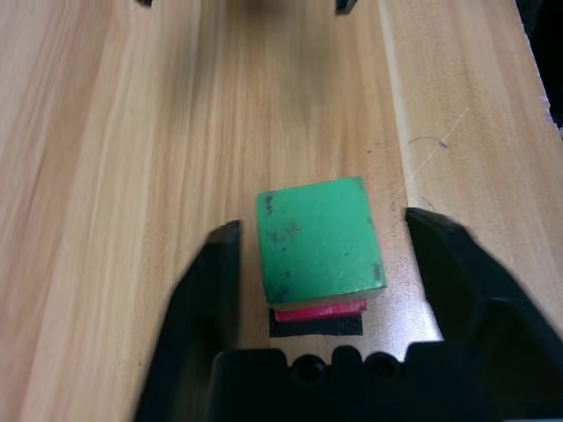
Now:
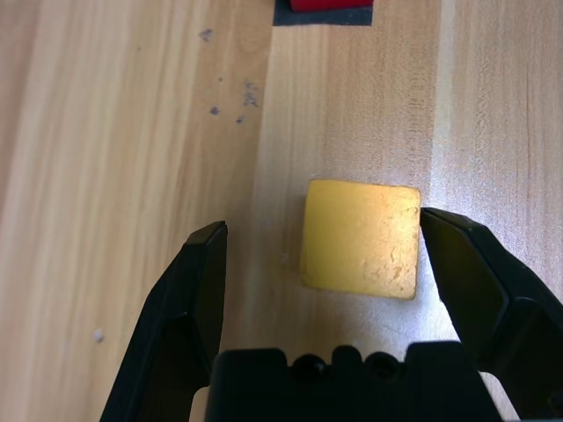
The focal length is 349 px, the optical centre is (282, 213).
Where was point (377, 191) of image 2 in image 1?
moved
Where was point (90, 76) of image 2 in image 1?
[89, 401]
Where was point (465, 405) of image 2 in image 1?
on the gripper
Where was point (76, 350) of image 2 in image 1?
out of view
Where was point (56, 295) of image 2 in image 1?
out of view
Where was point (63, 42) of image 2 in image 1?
[63, 361]
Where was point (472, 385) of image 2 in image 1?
on the gripper
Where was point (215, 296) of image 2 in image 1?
on the gripper
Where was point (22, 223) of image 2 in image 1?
out of view
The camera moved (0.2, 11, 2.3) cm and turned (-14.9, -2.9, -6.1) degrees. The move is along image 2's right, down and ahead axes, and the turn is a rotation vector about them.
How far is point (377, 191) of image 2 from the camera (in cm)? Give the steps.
In image 1: it moved, so can't triangulate
Estimated depth ≈ 11.9 cm
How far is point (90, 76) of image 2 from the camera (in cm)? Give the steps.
In image 1: (89, 401)
Lens distortion: small
Corrected for the turn = (89, 401) rotated by (14.9, 2.9, 6.1) degrees = (115, 276)
Disparity in y = 276 - 76 = 200 px
Pixels from centre = 276 - 213 = 63 px
Depth = (focal length · move down - pixels from centre · move ahead) / disparity = (349 · 11 - 63 · 2.3) / 200 = (3839 - 144.9) / 200 = 3694.1 / 200 = 18.5 cm
